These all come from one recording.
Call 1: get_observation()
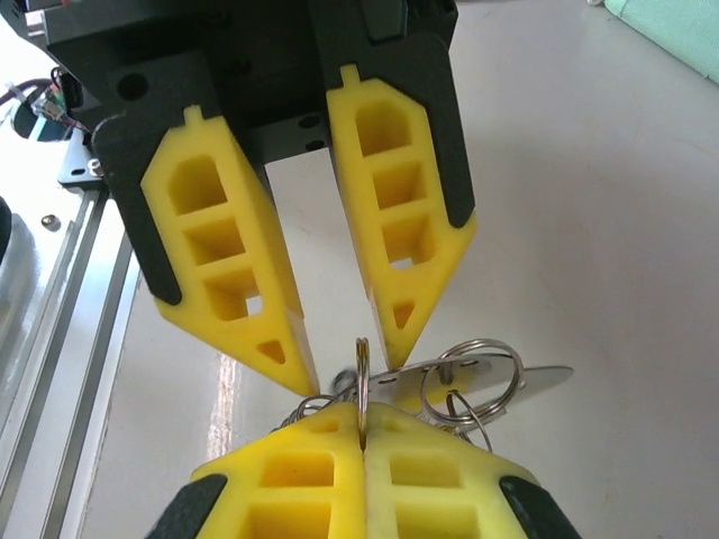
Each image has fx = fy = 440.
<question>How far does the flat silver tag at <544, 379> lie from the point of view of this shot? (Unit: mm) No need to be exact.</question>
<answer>228 mm</answer>
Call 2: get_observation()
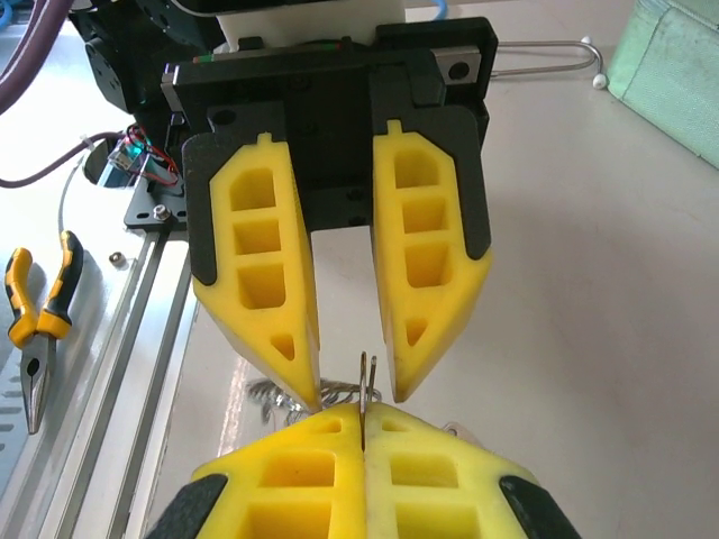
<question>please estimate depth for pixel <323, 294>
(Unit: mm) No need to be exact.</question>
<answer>317 mm</answer>
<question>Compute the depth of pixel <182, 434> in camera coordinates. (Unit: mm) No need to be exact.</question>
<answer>267 mm</answer>
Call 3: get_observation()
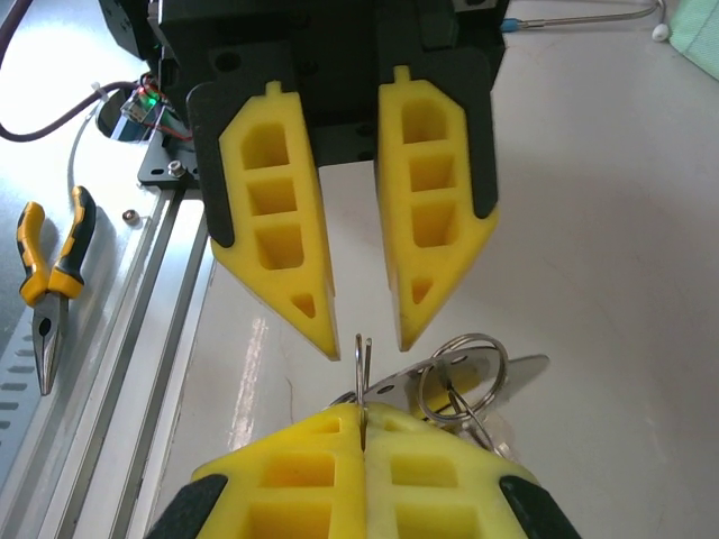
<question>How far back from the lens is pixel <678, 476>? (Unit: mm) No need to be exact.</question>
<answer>215 mm</answer>
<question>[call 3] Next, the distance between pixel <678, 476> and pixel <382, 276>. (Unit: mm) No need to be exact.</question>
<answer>187 mm</answer>
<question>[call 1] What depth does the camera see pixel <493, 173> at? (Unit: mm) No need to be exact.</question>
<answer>297 mm</answer>
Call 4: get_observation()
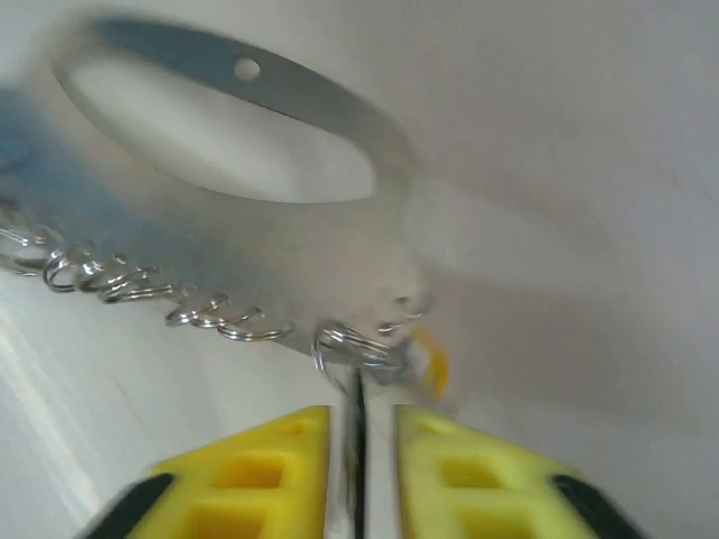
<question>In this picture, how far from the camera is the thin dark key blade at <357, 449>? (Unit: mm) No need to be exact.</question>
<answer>162 mm</answer>
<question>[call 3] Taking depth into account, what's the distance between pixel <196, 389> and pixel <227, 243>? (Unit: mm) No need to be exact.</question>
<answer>189 mm</answer>
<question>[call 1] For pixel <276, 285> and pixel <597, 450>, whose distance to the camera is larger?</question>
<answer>pixel <597, 450></answer>
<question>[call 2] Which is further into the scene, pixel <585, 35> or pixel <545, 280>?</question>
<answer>pixel <585, 35></answer>
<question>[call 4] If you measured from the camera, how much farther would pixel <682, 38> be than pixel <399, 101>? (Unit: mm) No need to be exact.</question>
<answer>40 mm</answer>
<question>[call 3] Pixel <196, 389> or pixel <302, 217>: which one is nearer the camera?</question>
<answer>pixel <302, 217></answer>
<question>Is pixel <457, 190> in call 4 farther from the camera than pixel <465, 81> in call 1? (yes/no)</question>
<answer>no</answer>
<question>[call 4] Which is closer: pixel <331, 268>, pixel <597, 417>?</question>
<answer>pixel <331, 268></answer>
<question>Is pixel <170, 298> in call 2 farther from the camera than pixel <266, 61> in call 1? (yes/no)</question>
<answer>yes</answer>
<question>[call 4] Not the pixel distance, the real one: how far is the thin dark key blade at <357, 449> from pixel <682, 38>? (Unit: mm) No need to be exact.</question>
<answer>239 mm</answer>
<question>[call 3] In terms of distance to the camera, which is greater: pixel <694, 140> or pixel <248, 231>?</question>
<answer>pixel <694, 140></answer>
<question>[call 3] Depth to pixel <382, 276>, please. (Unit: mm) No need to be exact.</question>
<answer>289 mm</answer>
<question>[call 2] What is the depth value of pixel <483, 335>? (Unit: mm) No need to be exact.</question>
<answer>290 mm</answer>
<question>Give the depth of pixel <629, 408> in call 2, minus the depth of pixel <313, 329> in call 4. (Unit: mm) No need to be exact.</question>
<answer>98 mm</answer>
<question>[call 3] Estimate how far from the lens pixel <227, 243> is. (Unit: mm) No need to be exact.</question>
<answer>103 mm</answer>
